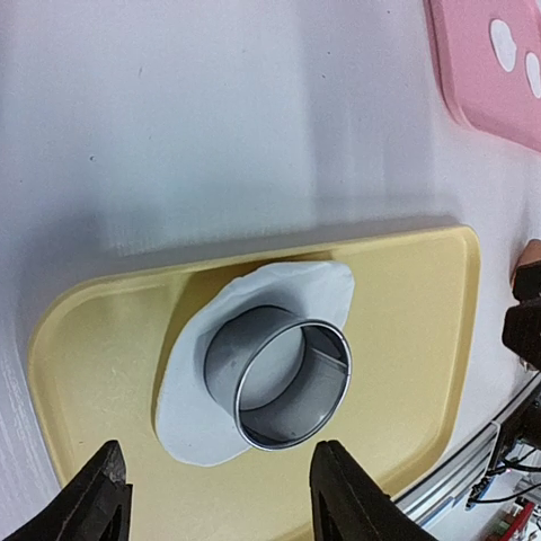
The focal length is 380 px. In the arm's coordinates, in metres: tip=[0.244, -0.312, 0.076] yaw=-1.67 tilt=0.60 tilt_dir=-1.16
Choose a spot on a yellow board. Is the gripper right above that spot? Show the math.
Yellow board: at (105, 337)
Where the gripper would land: (141, 362)
Gap right in the picture ≈ -0.014 m
Gap up in the picture ≈ 0.014 m
Picture right, in the arm's axes = (cos(yaw), sin(yaw)) = (cos(-1.67), sin(-1.67)) = (-0.099, -0.995)
Picture up, in the arm's axes = (-sin(yaw), cos(yaw)) = (0.995, -0.099)
Move = gap right × picture right + gap up × picture up = -0.014 × (-0.099, -0.995) + 0.014 × (0.995, -0.099) = (0.015, 0.013) m
Goal = tip + move = (0.244, -0.312) + (0.015, 0.013) = (0.259, -0.299) m
Length of the move = √(0.015² + 0.013²) = 0.01985 m
Lined up (within 0.02 m)? 0.01985 < 0.02, so yes
